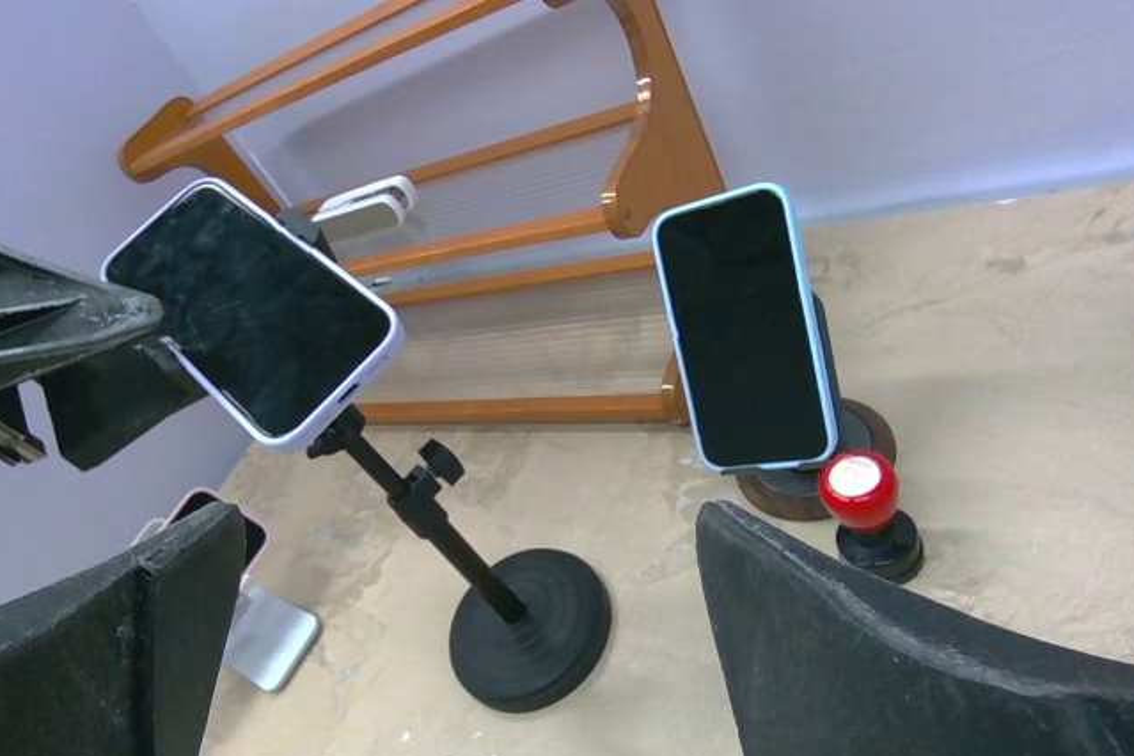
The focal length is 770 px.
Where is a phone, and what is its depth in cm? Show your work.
Location: (753, 359)
Opposite edges: (716, 197), (776, 469)
Size in pixels = sqrt((776 - 716)^2 + (469 - 197)^2) = 279 px
Actual size ≈ 15.0 cm
Depth = focal length * actual size / size in pixels = 770 * 15.0 / 279 = 41.4 cm
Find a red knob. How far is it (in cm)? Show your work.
Location: (858, 480)
Opposite edges: (858, 451), (858, 531)
Size in pixels = 531 - 451 = 80 px
Actual size ≈ 3.9 cm
Depth = focal length * actual size / size in pixels = 770 * 3.9 / 80 = 37.5 cm
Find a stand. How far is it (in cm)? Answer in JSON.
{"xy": [527, 637], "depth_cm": 48.0}
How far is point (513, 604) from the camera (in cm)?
48.3
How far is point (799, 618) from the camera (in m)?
0.103
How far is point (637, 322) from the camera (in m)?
0.644
